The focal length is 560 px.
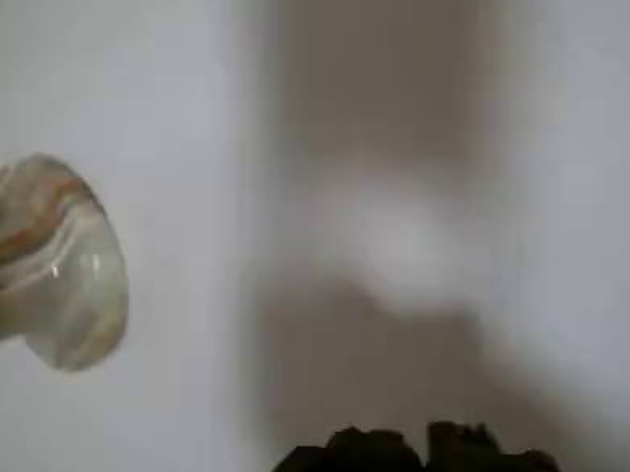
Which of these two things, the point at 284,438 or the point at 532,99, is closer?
the point at 532,99

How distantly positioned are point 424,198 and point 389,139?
1.6 centimetres

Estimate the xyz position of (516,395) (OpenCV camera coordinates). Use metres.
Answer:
(0.045, 0.036, 0.130)

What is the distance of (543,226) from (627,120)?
0.03 m

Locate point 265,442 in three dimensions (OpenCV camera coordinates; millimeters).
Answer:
(-16, 66, 182)

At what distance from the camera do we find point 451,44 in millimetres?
115

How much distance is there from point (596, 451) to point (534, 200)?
0.06 meters

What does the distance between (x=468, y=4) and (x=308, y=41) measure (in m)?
0.04

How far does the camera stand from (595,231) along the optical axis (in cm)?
11.1

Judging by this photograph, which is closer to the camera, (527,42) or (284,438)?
(527,42)

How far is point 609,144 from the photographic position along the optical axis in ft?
0.34

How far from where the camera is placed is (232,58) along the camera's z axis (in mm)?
146

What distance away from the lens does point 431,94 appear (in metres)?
0.12

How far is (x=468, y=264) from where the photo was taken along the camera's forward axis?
0.13m

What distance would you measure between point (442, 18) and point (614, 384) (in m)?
0.08

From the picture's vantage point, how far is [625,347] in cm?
11.4

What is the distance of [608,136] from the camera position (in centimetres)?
10.5

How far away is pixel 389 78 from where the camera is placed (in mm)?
124

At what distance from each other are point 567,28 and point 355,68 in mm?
44

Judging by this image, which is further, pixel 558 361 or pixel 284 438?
pixel 284 438

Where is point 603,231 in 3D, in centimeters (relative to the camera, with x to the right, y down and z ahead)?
(5.5, -0.1, 11.0)
